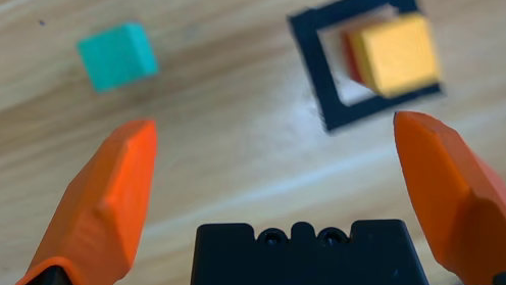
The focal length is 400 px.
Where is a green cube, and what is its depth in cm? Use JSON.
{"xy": [116, 57], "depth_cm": 28.7}
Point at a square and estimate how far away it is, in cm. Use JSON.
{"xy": [313, 53], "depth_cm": 32.5}
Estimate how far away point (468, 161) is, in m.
0.104
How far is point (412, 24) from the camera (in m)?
0.242
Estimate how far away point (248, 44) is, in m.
0.324
